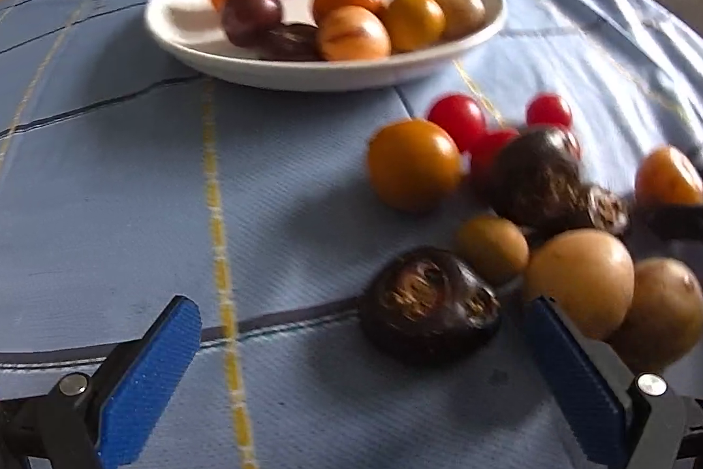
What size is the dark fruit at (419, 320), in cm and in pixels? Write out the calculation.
True size ≈ 4.2 cm
Edges: (385, 355), (472, 268)
Apparent size = sqrt((472 - 385)^2 + (355 - 268)^2) = 123 px
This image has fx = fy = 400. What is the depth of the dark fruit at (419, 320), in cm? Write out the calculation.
Depth = focal length * true size / apparent size = 400 * 4.2 / 123 = 13.7 cm
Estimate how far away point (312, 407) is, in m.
0.119
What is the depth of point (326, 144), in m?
0.198
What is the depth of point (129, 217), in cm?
16.5
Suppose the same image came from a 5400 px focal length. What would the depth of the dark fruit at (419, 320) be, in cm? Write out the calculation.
Depth = focal length * true size / apparent size = 5400 * 4.2 / 123 = 184.4 cm
